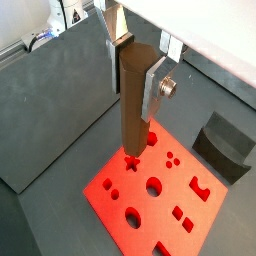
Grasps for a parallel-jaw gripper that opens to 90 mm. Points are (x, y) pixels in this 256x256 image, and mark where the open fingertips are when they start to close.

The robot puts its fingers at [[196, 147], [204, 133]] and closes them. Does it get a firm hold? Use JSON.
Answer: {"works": false, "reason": "off_balance"}

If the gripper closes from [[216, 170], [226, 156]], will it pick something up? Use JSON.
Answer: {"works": true}

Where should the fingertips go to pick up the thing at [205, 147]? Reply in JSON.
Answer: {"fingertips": [[224, 178], [228, 153]]}

